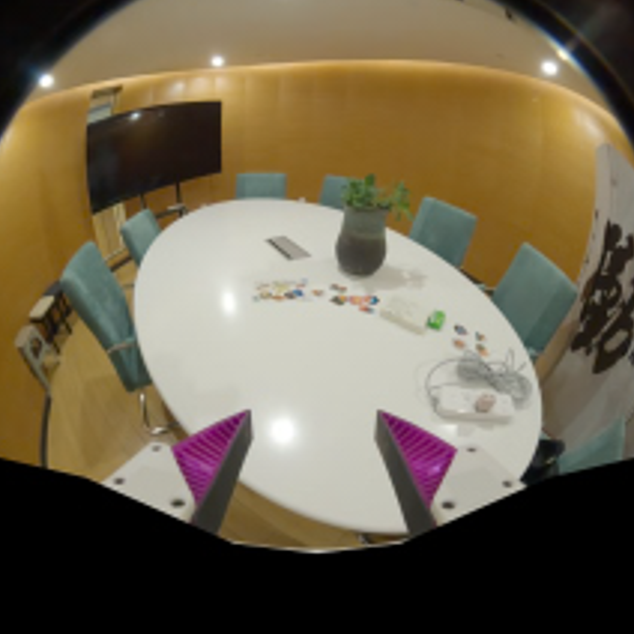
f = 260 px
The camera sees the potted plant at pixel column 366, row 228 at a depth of 0.90 m.
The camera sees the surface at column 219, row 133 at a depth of 2.46 m.
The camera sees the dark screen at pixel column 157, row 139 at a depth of 1.86 m.
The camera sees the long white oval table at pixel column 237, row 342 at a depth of 0.71 m.
